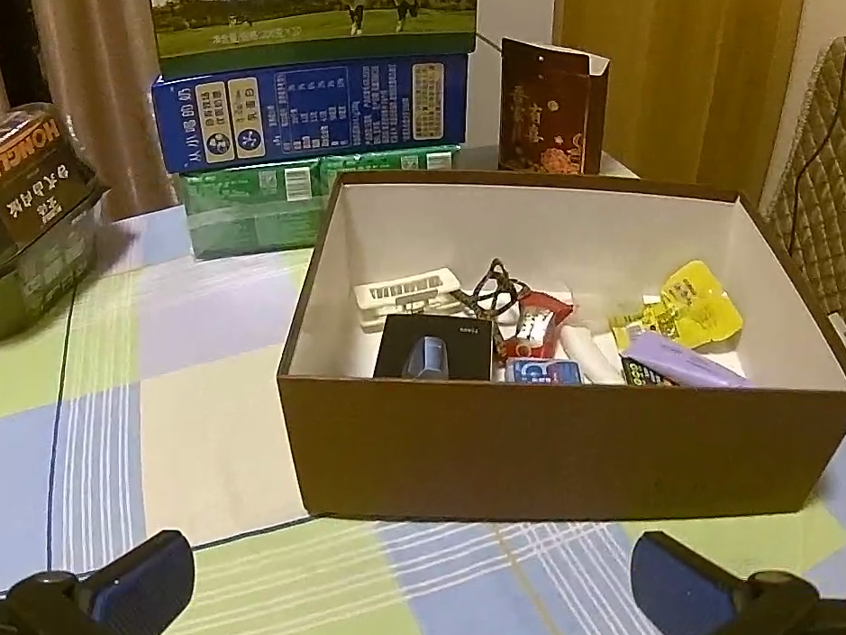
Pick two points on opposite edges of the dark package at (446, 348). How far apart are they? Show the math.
Real size ≈ 8.1 cm
Endpoints: (380, 344), (493, 351)
Size in the image = √((493 − 380)² + (351 − 344)²) = 113 px
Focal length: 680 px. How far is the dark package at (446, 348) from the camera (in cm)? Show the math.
Depth = focal length × real size / size in the image = 680 × 8.1 / 113 = 48.7 cm
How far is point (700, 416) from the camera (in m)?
0.35
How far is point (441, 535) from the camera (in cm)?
42.8
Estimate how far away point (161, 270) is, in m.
0.66
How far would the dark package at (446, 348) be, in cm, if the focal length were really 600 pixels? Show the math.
Depth = focal length × real size / size in the image = 600 × 8.1 / 113 = 43.0 cm
